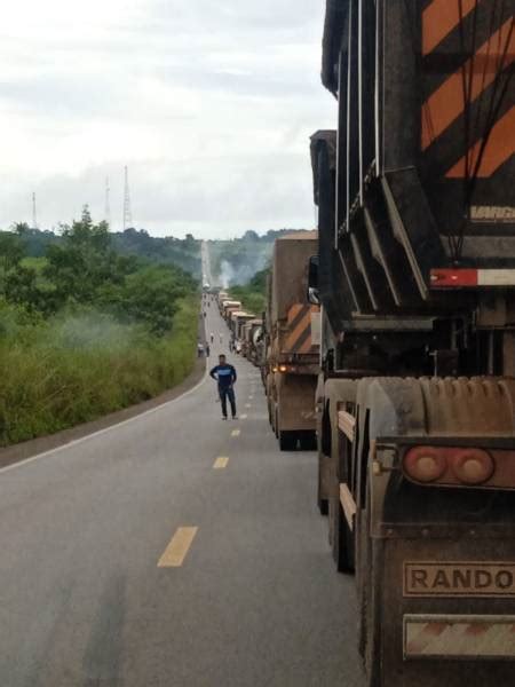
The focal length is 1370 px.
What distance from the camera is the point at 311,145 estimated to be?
402 inches

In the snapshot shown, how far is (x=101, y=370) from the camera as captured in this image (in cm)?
4125

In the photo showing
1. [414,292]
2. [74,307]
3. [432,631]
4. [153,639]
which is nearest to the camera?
[432,631]

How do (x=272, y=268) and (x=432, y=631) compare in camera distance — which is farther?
(x=272, y=268)

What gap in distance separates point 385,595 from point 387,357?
4.63 metres

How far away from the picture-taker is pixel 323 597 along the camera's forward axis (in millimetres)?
8773

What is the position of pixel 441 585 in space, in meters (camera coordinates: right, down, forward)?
(0.71, 0.93, 5.29)

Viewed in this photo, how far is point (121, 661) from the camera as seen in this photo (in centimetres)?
708

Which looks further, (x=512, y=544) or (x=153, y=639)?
(x=153, y=639)

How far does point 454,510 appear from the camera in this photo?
17.4 feet

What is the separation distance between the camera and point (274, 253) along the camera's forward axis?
23.0 m

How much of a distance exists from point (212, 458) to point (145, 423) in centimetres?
1307

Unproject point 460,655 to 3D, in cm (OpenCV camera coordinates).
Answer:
(77, 118, 518)

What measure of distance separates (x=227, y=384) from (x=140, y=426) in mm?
2977

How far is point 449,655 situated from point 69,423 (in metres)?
28.0

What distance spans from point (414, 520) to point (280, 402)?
54.3ft

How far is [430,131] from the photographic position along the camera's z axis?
582cm

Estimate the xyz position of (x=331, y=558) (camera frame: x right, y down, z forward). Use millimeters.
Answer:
(558, 1623, 10383)

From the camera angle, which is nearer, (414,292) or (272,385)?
(414,292)

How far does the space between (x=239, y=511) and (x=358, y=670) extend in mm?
6699

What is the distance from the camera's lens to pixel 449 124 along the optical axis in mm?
5820

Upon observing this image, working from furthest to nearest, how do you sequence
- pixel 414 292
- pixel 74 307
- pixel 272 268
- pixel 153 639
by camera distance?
pixel 74 307 > pixel 272 268 > pixel 153 639 > pixel 414 292

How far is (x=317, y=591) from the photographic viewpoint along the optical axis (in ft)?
29.5
